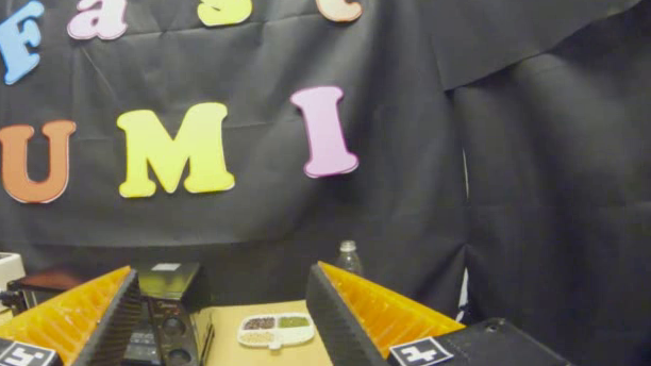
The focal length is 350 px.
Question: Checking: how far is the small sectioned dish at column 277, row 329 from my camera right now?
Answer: 66.1 centimeters

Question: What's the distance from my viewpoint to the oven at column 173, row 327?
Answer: 44.4 centimeters

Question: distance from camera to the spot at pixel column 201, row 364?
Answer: 47.8 centimeters

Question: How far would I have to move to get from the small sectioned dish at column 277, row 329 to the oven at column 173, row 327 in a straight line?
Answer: 27.0 centimeters

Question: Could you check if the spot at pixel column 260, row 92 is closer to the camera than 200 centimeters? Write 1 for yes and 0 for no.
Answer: 1

